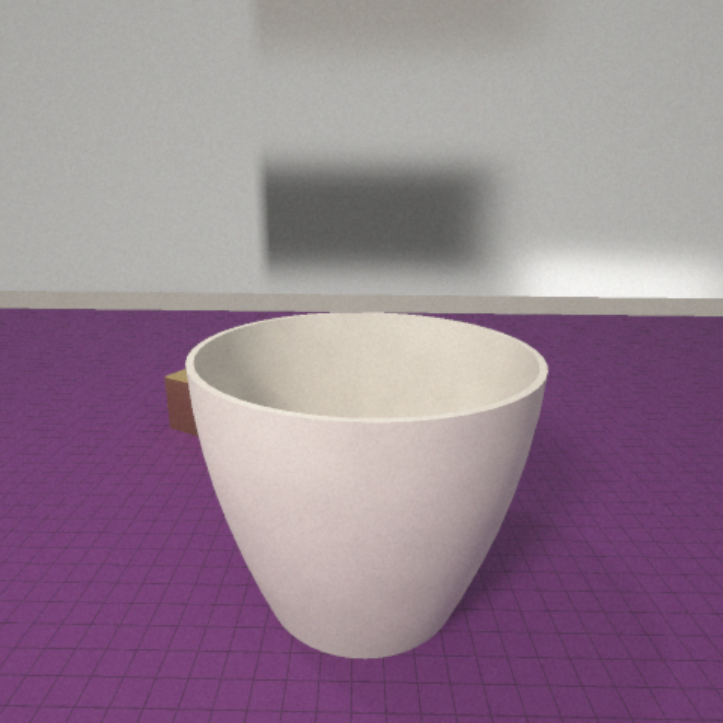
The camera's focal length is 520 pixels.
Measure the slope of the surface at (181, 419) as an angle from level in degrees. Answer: 90
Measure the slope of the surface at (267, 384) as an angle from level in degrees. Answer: 81
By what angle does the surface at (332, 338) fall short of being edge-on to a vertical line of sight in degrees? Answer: 4
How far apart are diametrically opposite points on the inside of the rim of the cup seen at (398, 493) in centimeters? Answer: 9
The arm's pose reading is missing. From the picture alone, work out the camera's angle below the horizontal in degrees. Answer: 18
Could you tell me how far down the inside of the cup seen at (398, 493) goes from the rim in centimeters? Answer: 7
